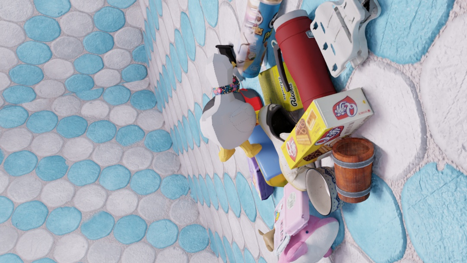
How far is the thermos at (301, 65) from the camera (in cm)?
84.4
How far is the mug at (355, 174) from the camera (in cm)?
80.7
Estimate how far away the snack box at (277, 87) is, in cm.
104.5
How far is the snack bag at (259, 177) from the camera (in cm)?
130.4
